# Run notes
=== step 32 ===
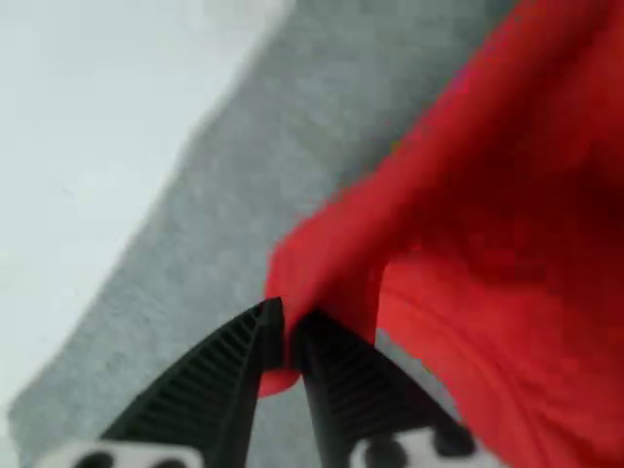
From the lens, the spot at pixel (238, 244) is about 270 millimeters away.
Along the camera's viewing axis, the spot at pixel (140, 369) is 320 millimeters out.
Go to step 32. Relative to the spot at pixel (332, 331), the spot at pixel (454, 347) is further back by 64 millimeters.
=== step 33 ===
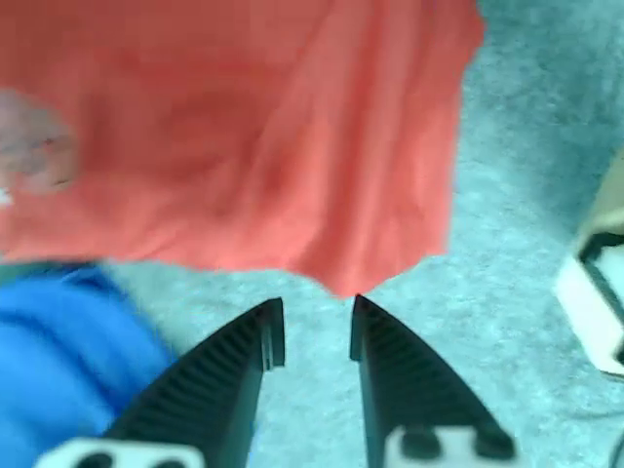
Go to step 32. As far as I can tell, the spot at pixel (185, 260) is 297 millimeters from the camera.
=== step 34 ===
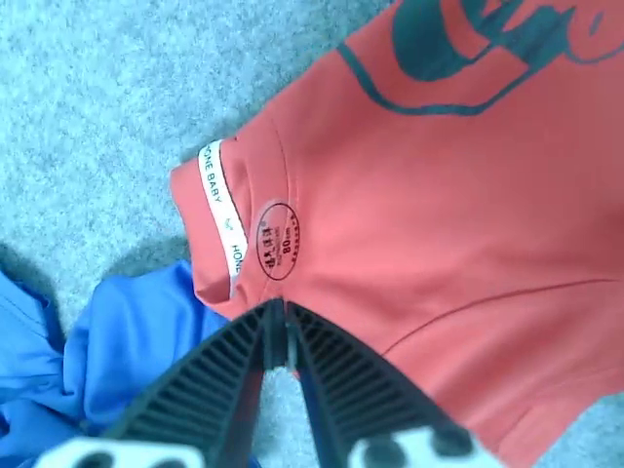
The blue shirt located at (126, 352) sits 220 millimeters from the camera.
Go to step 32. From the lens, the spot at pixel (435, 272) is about 185 millimeters away.
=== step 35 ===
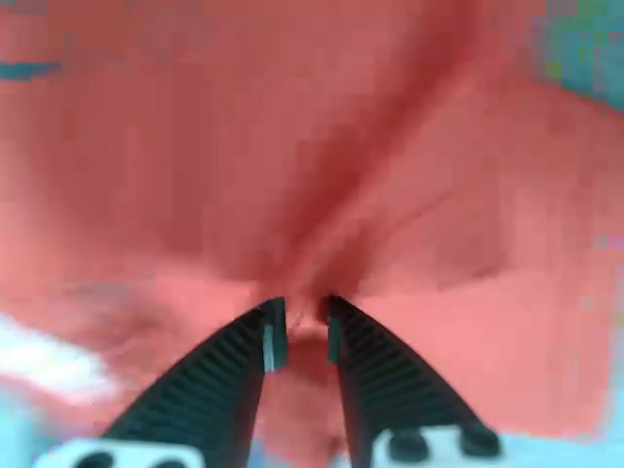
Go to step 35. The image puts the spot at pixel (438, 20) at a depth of 114 millimeters.
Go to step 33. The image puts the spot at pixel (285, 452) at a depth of 236 millimeters.
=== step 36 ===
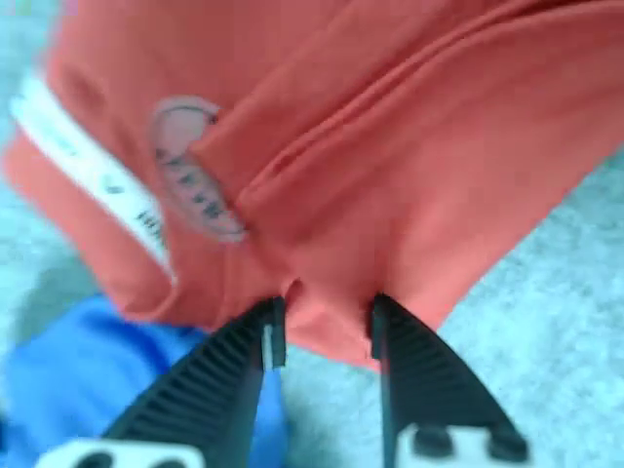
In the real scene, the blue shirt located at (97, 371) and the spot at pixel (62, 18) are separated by 109 millimeters, point to point.
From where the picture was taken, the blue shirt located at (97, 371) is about 149 millimeters away.
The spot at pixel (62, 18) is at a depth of 116 millimeters.
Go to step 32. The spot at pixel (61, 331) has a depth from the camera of 384 millimeters.
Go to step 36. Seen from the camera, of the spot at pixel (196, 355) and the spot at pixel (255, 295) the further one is the spot at pixel (255, 295).
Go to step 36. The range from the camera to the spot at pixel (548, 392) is 157 millimeters.
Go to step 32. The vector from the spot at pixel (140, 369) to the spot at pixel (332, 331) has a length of 252 millimeters.
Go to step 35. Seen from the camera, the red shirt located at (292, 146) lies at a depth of 121 millimeters.
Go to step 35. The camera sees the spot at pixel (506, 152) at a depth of 127 millimeters.
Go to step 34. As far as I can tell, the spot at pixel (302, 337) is 111 millimeters from the camera.
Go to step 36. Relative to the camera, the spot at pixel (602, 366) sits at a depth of 152 millimeters.
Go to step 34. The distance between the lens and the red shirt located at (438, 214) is 186 millimeters.
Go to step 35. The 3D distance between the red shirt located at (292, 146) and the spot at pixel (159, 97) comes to 37 millimeters.
